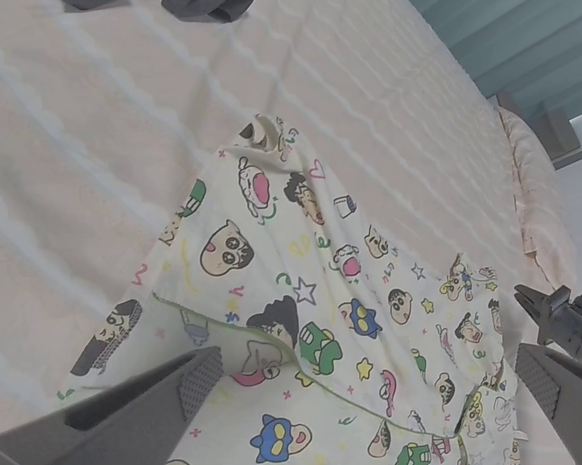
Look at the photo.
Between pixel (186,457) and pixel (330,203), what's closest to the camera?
Pixel (186,457)
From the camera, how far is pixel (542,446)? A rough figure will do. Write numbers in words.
Forty-seven centimetres
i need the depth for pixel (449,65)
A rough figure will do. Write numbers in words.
Eighty-six centimetres
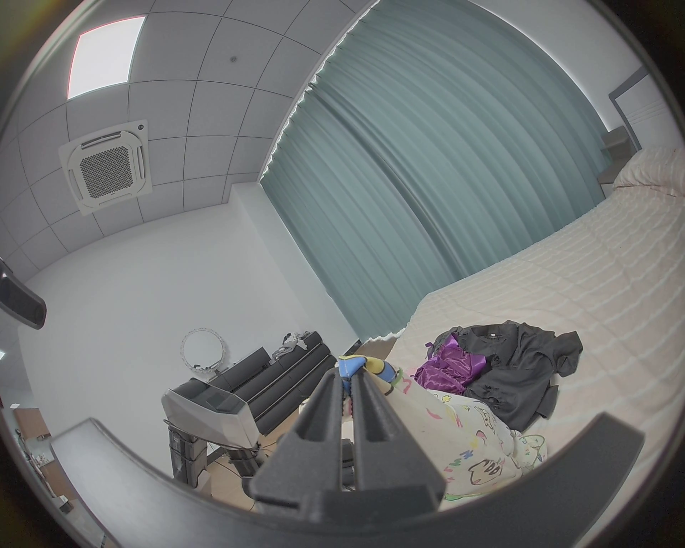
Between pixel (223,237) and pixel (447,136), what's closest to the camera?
Pixel (447,136)
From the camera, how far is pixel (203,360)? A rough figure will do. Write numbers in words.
One hundred fifty-nine centimetres
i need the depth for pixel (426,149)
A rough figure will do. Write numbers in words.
One hundred nineteen centimetres
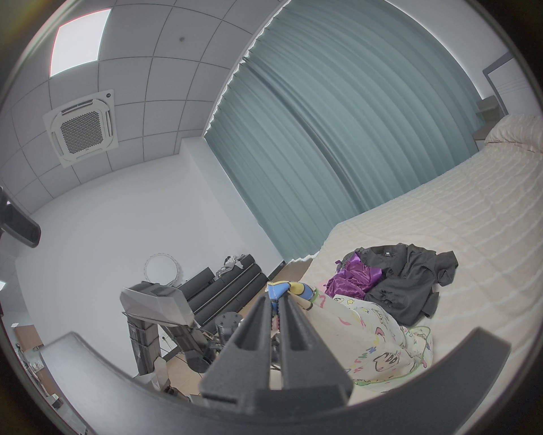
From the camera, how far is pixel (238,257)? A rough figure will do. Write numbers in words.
Two hundred twenty-seven centimetres
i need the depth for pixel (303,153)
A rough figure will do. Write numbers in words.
One hundred fifty-eight centimetres
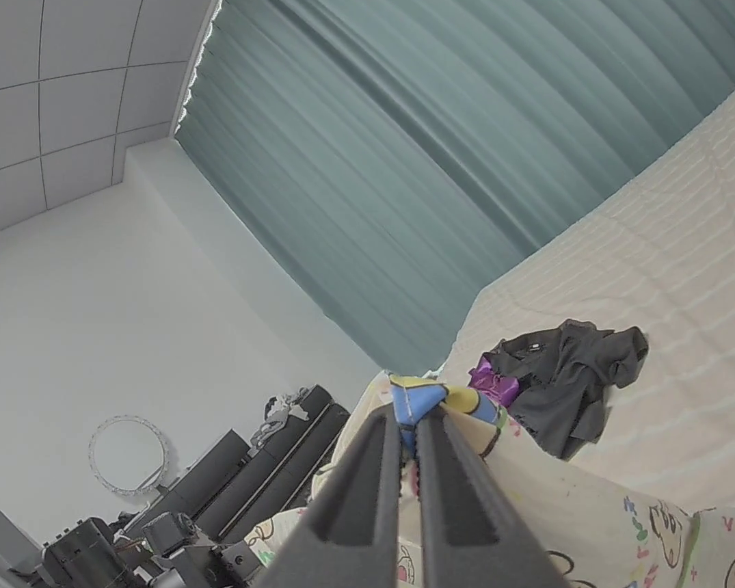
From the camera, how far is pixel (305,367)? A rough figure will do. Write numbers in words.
Two hundred fifty-three centimetres
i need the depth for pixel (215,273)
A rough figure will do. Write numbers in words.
Two hundred fifty-one centimetres
